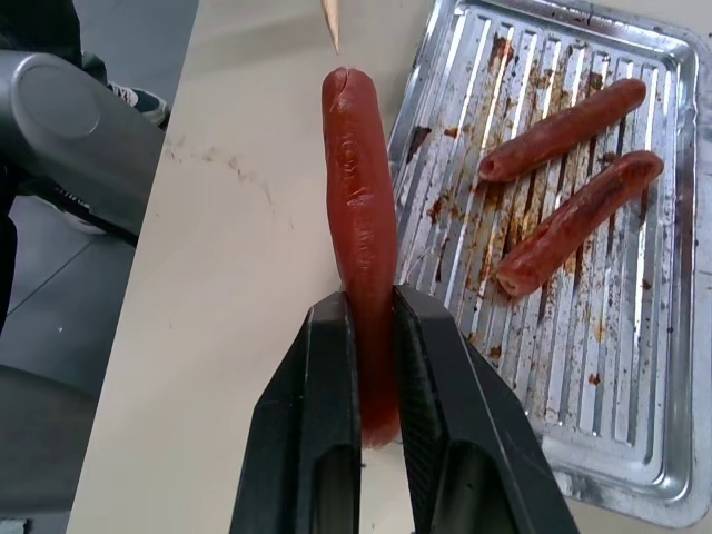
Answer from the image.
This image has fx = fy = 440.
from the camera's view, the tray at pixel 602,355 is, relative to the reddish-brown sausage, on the right.
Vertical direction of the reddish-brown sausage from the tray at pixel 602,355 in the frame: up
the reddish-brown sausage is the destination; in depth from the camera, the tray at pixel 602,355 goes closer
